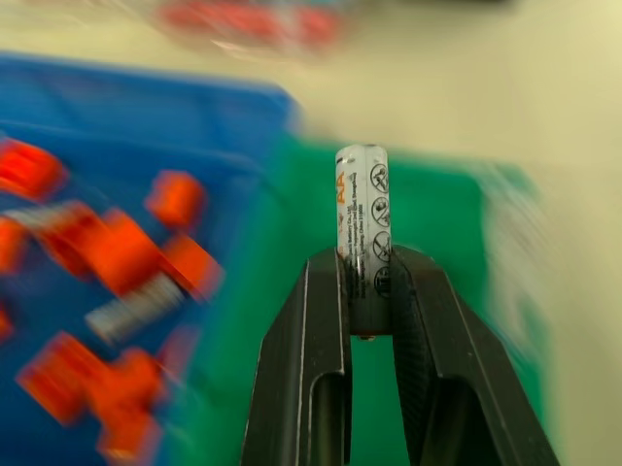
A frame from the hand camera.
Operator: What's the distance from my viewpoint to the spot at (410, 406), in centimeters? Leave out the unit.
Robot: 6.7
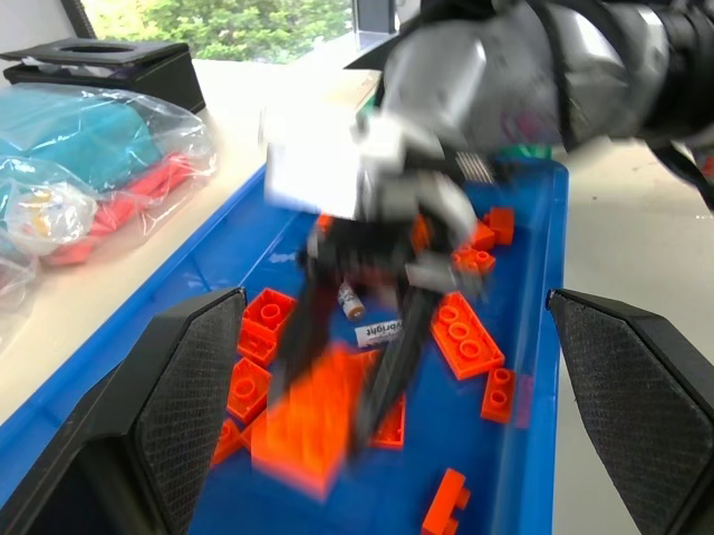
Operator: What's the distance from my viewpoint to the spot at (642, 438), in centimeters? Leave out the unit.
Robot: 6.9
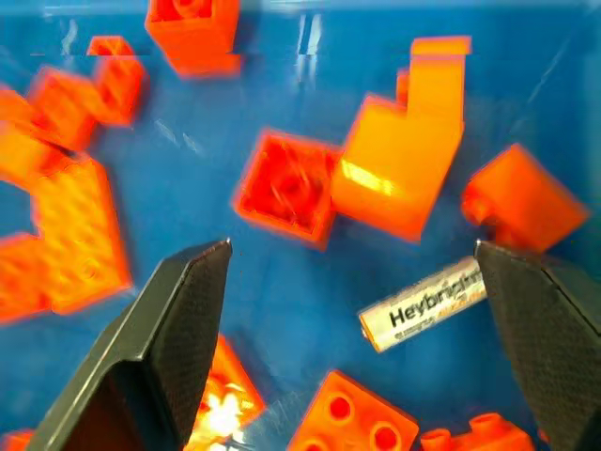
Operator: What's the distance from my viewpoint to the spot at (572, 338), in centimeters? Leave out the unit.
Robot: 6.4
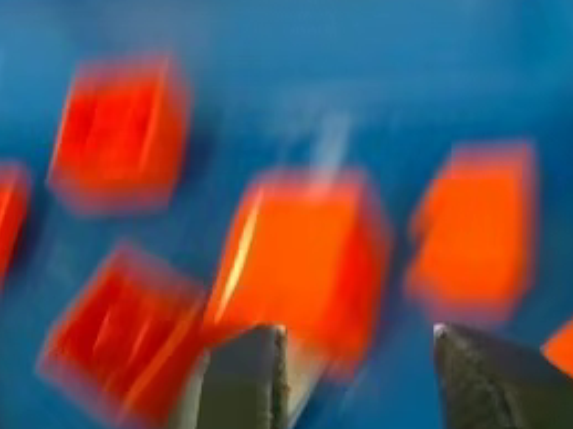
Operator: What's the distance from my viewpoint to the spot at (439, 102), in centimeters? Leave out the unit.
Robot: 21.2
